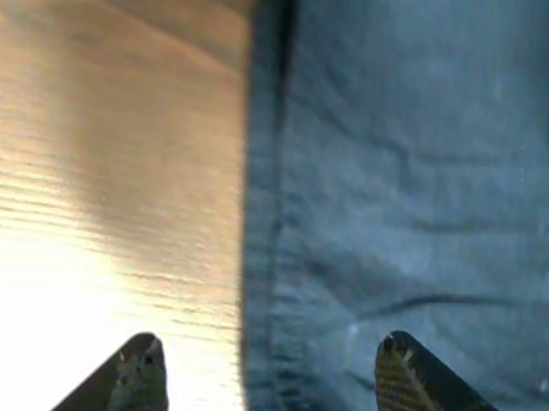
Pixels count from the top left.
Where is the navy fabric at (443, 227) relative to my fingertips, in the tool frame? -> Move 0.073 m right, 0.049 m down and 0.124 m forward.
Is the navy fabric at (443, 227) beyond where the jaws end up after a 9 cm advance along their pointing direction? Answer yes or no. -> Yes
